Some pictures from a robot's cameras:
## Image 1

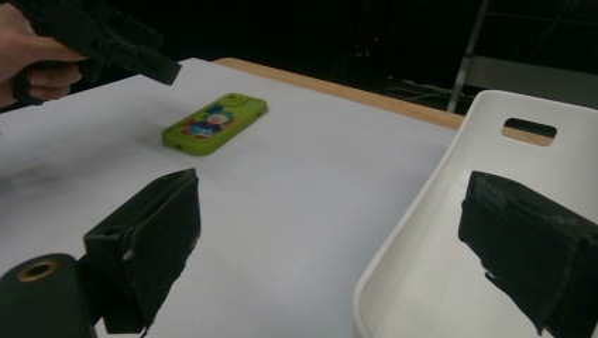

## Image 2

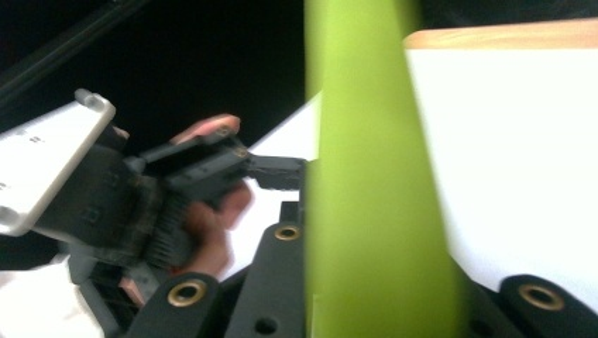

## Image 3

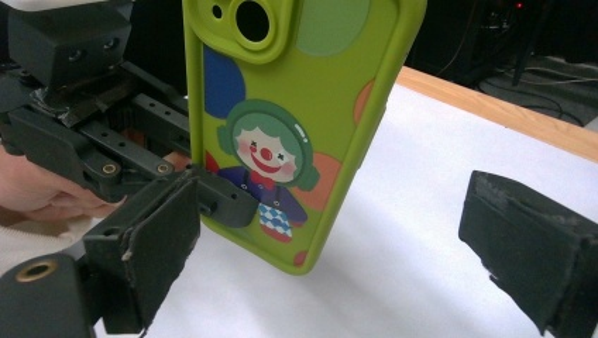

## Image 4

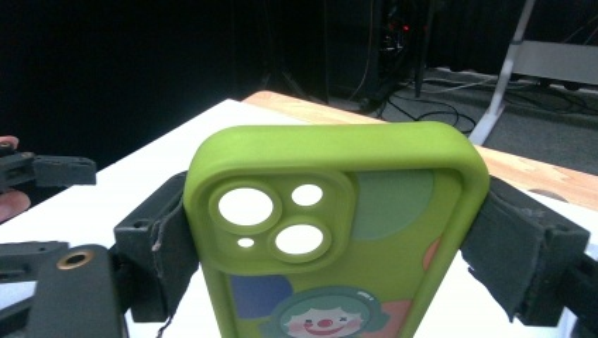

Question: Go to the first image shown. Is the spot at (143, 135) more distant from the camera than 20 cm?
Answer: Yep

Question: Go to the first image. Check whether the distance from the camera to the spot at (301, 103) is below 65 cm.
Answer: Yep

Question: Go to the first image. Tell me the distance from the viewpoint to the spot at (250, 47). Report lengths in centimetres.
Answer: 165.7 cm

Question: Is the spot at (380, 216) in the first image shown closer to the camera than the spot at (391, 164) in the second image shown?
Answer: Nope

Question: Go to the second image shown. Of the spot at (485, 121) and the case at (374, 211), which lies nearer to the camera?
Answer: The case at (374, 211)

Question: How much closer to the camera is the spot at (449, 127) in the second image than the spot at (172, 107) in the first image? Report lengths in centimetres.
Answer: 11.8 cm

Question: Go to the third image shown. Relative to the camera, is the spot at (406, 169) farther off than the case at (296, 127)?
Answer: Yep

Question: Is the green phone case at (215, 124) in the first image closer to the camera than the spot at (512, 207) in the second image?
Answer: Nope

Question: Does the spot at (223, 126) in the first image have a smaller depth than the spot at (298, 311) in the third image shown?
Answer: Nope

